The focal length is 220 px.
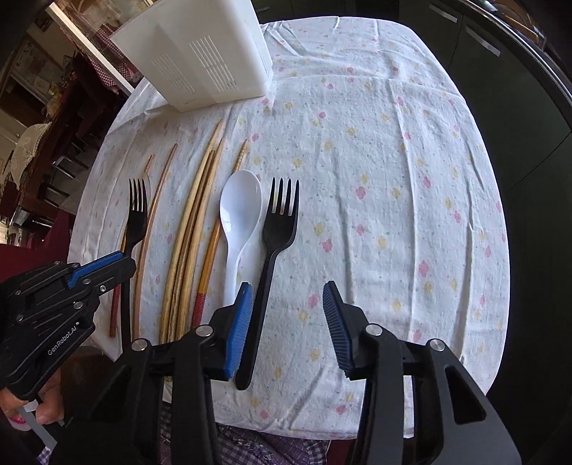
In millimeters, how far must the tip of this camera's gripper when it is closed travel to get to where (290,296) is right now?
28

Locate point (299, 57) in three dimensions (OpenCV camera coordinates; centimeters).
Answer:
(2.1, -23.9, 22.4)

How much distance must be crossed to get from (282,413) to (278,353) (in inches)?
2.13

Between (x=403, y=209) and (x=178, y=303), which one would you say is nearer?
(x=403, y=209)

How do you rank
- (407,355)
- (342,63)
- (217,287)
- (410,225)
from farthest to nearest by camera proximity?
(342,63) > (217,287) > (410,225) > (407,355)

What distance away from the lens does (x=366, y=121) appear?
178 mm

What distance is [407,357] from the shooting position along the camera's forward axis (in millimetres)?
63

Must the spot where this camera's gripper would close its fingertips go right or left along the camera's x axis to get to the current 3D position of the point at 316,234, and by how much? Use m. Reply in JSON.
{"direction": "right", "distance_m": 0.023}

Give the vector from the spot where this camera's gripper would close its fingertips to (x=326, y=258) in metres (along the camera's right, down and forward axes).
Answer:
(0.030, -0.021, 0.028)

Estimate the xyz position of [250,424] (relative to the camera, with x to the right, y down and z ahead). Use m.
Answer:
(-0.029, 0.159, 0.134)

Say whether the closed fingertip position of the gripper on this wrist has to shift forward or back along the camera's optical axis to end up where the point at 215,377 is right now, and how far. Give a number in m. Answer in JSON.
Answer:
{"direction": "back", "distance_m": 0.068}

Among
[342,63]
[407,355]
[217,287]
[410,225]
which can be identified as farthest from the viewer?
[342,63]

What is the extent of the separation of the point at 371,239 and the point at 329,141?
0.09m

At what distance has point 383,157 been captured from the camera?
0.17m

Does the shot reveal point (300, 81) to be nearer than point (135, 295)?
No

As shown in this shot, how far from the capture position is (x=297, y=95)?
0.20 meters

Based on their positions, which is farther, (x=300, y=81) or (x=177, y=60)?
(x=300, y=81)

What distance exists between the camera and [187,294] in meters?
0.17

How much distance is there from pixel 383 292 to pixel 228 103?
253 mm

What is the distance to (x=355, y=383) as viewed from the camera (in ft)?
0.42

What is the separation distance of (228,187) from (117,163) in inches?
9.43

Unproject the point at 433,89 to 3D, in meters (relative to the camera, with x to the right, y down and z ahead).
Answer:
(0.175, -0.172, 0.170)

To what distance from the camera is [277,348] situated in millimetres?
148

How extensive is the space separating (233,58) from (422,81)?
218 mm

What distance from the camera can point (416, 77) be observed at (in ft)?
0.59

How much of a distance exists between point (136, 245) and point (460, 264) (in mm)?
309

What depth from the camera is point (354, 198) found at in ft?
0.53
